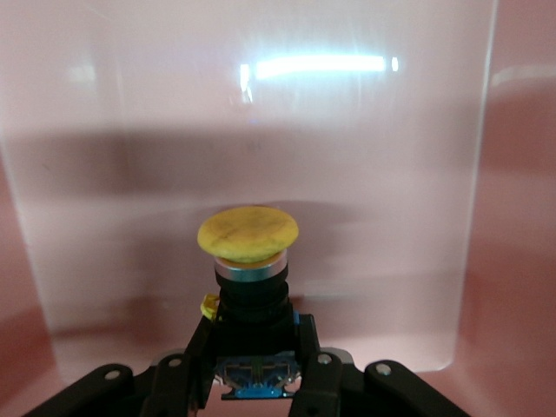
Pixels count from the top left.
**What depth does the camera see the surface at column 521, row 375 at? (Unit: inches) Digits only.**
5.5

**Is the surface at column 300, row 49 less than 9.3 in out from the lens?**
yes

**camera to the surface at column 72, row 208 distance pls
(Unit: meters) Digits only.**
0.158

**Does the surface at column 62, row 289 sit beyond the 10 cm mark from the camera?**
yes

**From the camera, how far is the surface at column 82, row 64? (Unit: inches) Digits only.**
5.5

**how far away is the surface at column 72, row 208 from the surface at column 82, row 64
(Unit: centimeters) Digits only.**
6.5

